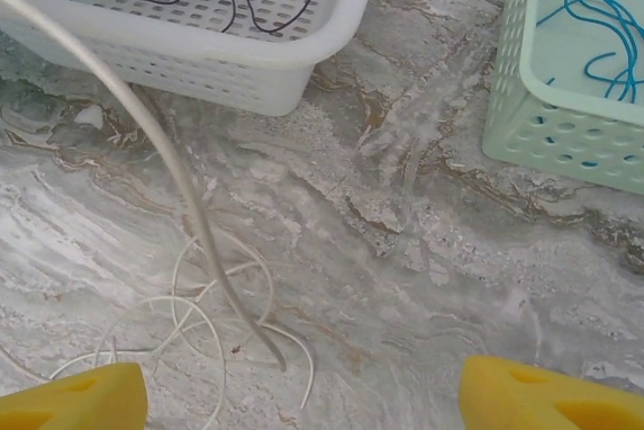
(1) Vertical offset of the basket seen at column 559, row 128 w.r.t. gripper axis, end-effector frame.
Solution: 1.3 centimeters up
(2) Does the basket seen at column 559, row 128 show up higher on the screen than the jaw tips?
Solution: yes
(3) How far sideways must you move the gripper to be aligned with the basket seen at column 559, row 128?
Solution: 14.1 centimeters right
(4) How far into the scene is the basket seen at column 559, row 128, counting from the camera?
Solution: 23.5 centimeters
